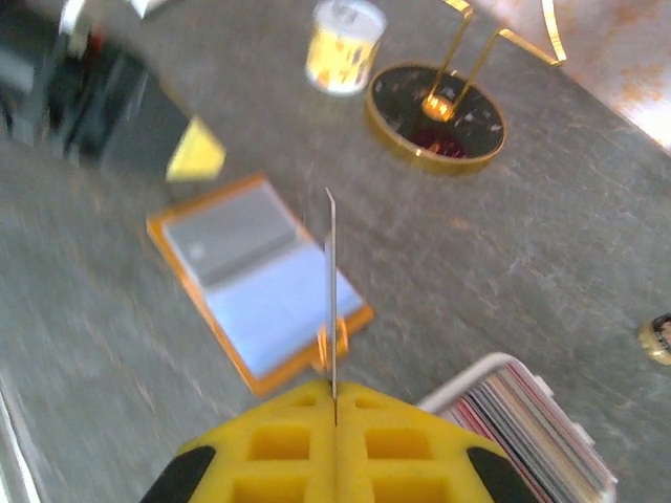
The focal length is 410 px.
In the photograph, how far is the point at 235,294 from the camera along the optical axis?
0.293 meters

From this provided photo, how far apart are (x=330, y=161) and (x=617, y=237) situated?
302 mm

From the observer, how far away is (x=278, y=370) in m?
0.275

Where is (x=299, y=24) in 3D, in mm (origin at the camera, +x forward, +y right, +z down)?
(501, -50, -275)

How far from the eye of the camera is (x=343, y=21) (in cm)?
41.2

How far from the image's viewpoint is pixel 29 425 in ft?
0.769

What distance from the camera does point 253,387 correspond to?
0.268m

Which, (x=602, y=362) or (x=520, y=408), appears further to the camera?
(x=602, y=362)

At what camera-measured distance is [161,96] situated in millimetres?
219

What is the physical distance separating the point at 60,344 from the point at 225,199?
0.502ft

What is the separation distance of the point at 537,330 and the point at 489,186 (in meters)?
0.154

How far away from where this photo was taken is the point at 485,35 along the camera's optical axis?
1.913 feet

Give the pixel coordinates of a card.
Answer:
(331,293)

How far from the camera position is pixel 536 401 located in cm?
25.0

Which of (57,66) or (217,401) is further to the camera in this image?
(217,401)

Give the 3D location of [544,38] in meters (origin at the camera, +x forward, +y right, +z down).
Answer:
(0.591, 0.298, -0.306)

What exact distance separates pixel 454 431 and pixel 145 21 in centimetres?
52.7

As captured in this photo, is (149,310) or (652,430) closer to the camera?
(149,310)
